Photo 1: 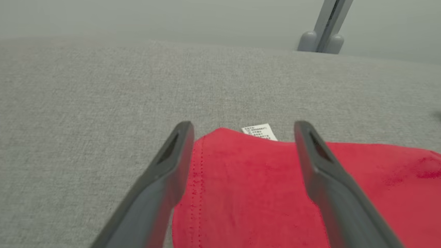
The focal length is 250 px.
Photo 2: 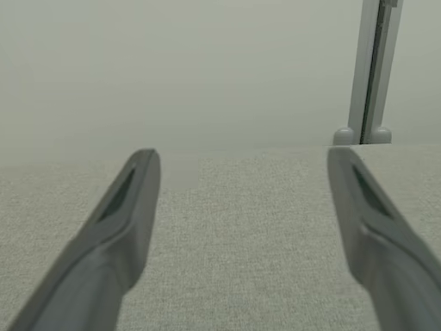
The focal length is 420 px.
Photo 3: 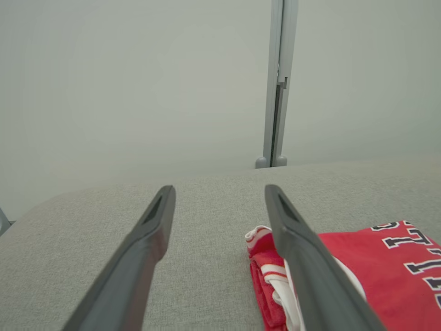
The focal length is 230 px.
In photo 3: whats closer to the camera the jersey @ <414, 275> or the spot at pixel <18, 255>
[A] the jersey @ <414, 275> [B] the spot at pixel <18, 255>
[A]
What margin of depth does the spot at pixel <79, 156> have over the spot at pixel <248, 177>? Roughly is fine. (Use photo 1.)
3 cm.
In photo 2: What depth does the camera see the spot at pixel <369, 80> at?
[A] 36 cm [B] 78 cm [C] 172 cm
[B]
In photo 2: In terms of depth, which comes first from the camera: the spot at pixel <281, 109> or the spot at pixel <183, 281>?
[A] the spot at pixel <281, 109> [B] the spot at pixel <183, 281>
[B]
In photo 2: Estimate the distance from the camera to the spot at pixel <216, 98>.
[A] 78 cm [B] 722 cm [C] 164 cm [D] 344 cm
[A]
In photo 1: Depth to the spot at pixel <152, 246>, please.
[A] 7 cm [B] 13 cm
[A]
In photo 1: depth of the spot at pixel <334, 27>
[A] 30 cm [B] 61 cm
[B]
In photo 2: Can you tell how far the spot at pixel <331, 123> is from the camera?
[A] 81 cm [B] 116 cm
[A]
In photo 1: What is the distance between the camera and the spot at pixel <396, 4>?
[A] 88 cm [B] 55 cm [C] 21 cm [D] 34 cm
[B]
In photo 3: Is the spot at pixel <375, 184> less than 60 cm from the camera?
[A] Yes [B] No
[A]
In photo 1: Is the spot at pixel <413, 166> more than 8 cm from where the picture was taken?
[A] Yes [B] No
[A]
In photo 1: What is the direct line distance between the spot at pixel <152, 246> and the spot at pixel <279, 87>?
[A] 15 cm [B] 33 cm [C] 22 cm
[C]
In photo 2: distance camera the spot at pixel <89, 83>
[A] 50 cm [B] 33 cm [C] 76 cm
[C]
